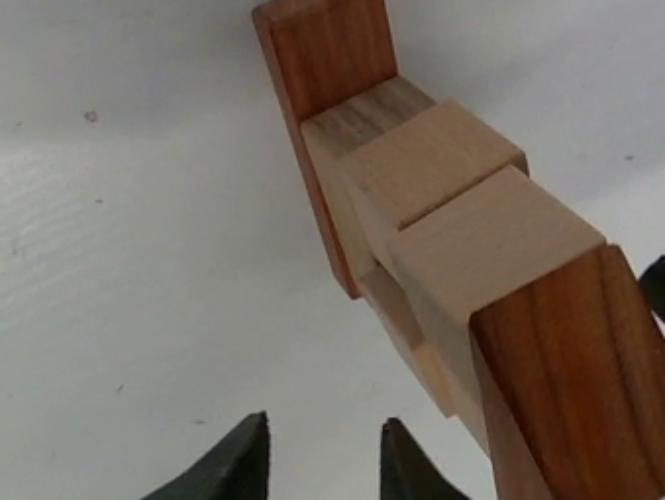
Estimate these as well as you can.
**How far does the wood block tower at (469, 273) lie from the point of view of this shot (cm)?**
Roughly 13.4cm.

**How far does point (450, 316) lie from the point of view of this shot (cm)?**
Roughly 13.0cm.

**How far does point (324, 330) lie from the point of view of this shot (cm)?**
Roughly 25.8cm.

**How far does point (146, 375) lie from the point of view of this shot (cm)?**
Roughly 23.7cm.

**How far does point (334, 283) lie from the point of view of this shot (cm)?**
Roughly 25.0cm.

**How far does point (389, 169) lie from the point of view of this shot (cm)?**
Roughly 16.2cm.

